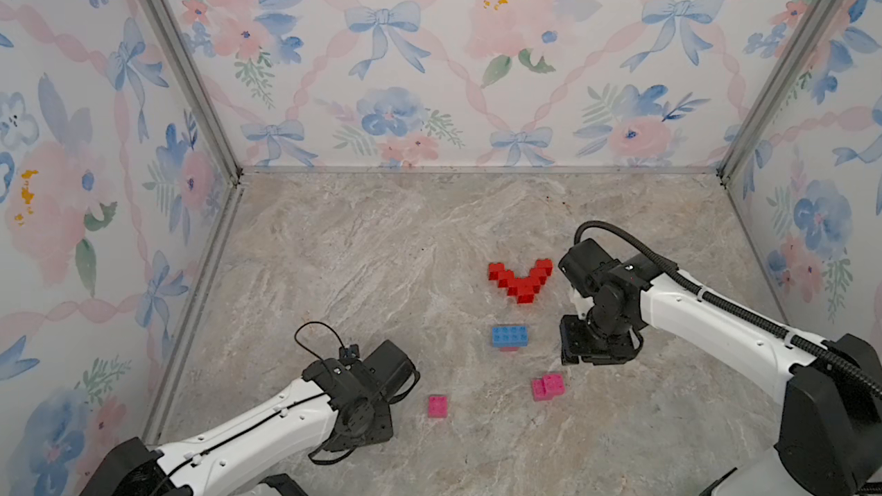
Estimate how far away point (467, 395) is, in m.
0.895
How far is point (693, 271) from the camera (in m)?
1.059
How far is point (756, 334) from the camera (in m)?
0.507
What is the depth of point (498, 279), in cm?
101.3
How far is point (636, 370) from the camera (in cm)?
92.4
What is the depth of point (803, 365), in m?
0.465
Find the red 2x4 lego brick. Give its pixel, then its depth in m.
(517, 285), 1.009 m
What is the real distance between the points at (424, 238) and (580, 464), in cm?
52.3
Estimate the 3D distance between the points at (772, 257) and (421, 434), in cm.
83.0
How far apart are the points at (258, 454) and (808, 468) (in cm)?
50.9
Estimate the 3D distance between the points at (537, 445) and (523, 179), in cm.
59.9
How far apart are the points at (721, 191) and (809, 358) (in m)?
0.835
